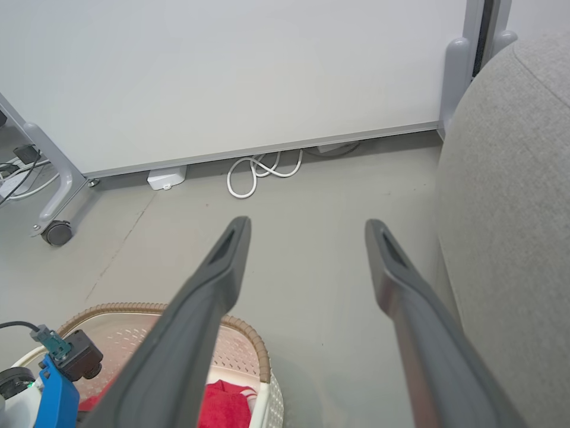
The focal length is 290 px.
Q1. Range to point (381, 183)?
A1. 612mm

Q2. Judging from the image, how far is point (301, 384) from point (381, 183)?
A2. 414mm

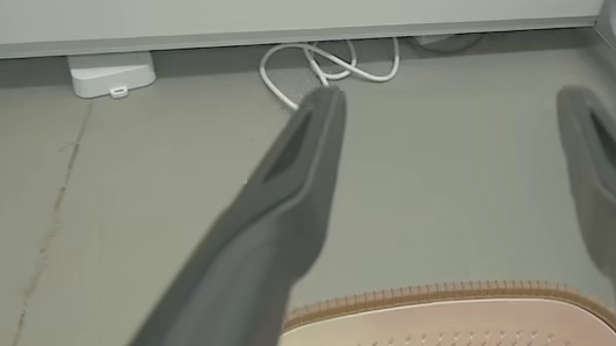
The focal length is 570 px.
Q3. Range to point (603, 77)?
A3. 790mm

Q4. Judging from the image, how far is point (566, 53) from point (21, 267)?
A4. 739mm

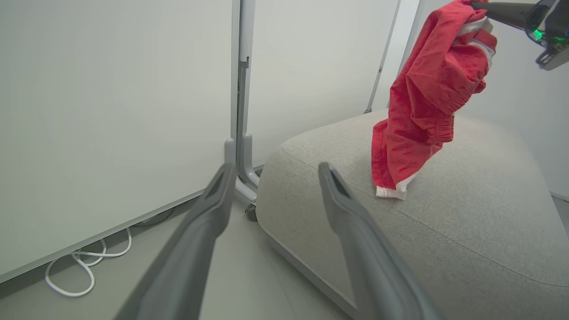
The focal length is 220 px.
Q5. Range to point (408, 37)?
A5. 1176mm

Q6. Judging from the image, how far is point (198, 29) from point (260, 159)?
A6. 514mm

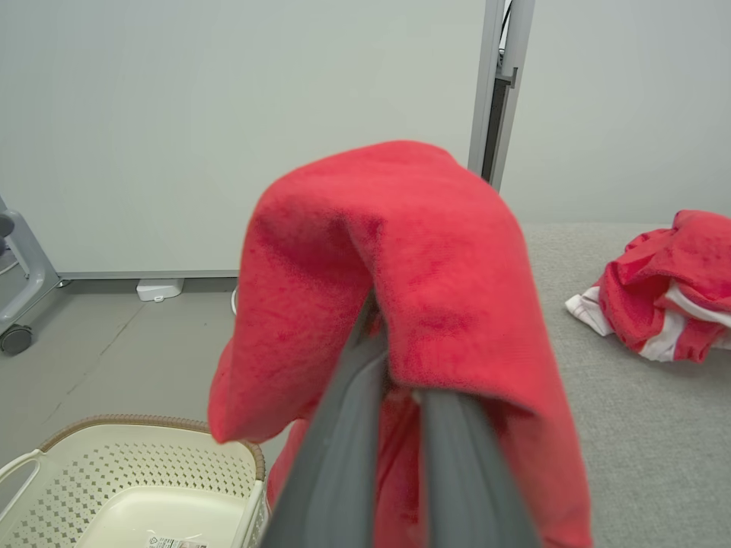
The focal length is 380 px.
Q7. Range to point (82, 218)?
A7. 814mm

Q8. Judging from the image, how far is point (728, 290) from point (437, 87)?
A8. 546mm

